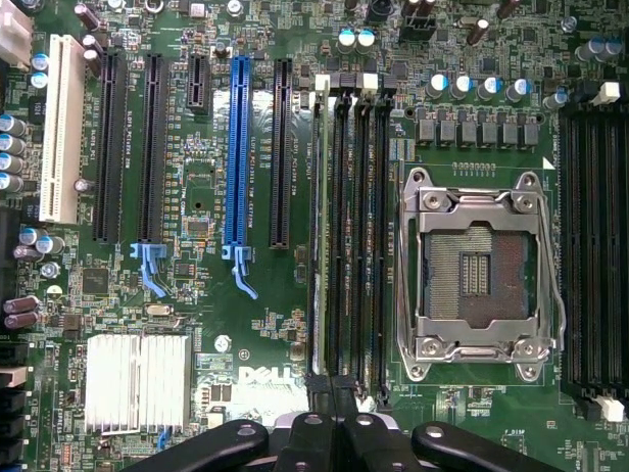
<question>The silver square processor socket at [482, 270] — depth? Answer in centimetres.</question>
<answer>19.8</answer>
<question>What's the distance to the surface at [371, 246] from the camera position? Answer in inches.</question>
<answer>7.7</answer>
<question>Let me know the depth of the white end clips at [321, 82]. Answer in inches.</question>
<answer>7.2</answer>
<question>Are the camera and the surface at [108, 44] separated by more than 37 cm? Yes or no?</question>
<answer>No</answer>
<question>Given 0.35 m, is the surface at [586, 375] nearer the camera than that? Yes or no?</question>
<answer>Yes</answer>
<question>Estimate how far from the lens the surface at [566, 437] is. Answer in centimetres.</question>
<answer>19.7</answer>
